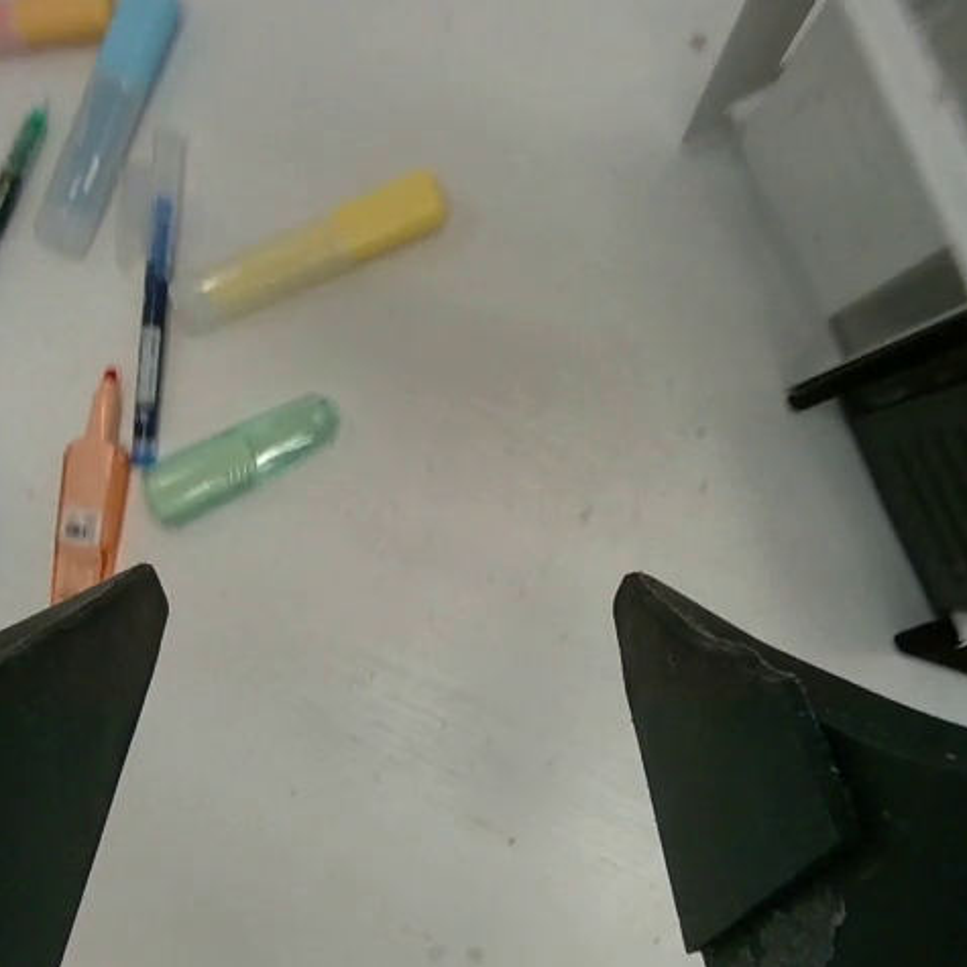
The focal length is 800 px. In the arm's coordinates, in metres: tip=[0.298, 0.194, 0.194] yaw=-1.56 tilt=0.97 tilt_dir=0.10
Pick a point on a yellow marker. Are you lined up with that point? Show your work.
Yellow marker: pixel (365, 229)
Where the gripper would land if lowered vertically: (460, 575)
Gap right in the image ≈ -0.037 m
Gap up in the image ≈ 0.136 m
Image right, in the arm's axes = (cos(yaw), sin(yaw)) = (cos(-1.56), sin(-1.56)) = (0.011, -1.000)
Image up, in the arm's axes = (-sin(yaw), cos(yaw)) = (1.000, 0.011)
Move = gap right × image right + gap up × image up = -0.037 × (0.011, -1.000) + 0.136 × (1.000, 0.011) = (0.136, 0.038) m
Target = tip + move = (0.298, 0.194) + (0.136, 0.038) = (0.434, 0.232) m
Length of the move = √(0.136² + 0.038²) = 0.141 m
Lined up (within 0.02 m)? 0.141 ≥ 0.02, so no
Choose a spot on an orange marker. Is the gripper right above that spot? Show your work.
Orange marker: pixel (92, 489)
Where the gripper would land if lowered vertically: (460, 575)
Gap right in the image ≈ -0.152 m
Gap up in the image ≈ 0.035 m
Image right, in the arm's axes = (cos(yaw), sin(yaw)) = (cos(-1.56), sin(-1.56)) = (0.011, -1.000)
Image up, in the arm's axes = (-sin(yaw), cos(yaw)) = (1.000, 0.011)
Move = gap right × image right + gap up × image up = -0.152 × (0.011, -1.000) + 0.035 × (1.000, 0.011) = (0.033, 0.152) m
Target = tip + move = (0.298, 0.194) + (0.033, 0.152) = (0.331, 0.346) m
Length of the move = √(0.033² + 0.152²) = 0.156 m
Lined up (within 0.02 m)? 0.156 ≥ 0.02, so no
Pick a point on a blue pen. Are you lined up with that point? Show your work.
Blue pen: pixel (169, 151)
Where the gripper would land if lowered vertically: (460, 575)
Gap right in the image ≈ -0.125 m
Gap up in the image ≈ 0.181 m
Image right, in the arm's axes = (cos(yaw), sin(yaw)) = (cos(-1.56), sin(-1.56)) = (0.011, -1.000)
Image up, in the arm's axes = (-sin(yaw), cos(yaw)) = (1.000, 0.011)
Move = gap right × image right + gap up × image up = -0.125 × (0.011, -1.000) + 0.181 × (1.000, 0.011) = (0.180, 0.127) m
Target = tip + move = (0.298, 0.194) + (0.180, 0.127) = (0.478, 0.321) m
Length of the move = √(0.180² + 0.127²) = 0.220 m
Lined up (within 0.02 m)? 0.220 ≥ 0.02, so no
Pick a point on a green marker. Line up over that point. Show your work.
Green marker: pixel (3, 202)
Where the gripper would land if lowered vertically: (460, 575)
Gap right in the image ≈ -0.199 m
Gap up in the image ≈ 0.160 m
Image right, in the arm's axes = (cos(yaw), sin(yaw)) = (cos(-1.56), sin(-1.56)) = (0.011, -1.000)
Image up, in the arm's axes = (-sin(yaw), cos(yaw)) = (1.000, 0.011)
Move = gap right × image right + gap up × image up = -0.199 × (0.011, -1.000) + 0.160 × (1.000, 0.011) = (0.158, 0.201) m
Target = tip + move = (0.298, 0.194) + (0.158, 0.201) = (0.456, 0.395) m
Length of the move = √(0.158² + 0.201²) = 0.256 m
Lined up to begin with (within 0.02 m)? 0.256 ≥ 0.02, so no
